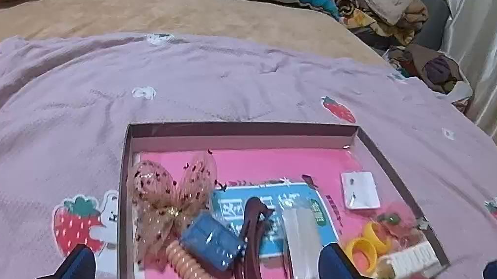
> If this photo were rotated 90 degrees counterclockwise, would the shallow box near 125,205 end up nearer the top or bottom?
bottom
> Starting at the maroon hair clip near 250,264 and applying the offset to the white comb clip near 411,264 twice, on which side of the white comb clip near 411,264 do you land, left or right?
right
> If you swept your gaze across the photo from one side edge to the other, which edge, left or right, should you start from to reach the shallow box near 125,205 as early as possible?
left
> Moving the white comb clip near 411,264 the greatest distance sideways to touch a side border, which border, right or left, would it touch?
left
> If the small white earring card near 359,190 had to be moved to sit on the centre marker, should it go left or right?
left
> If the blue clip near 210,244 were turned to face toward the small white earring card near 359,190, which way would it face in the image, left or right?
right
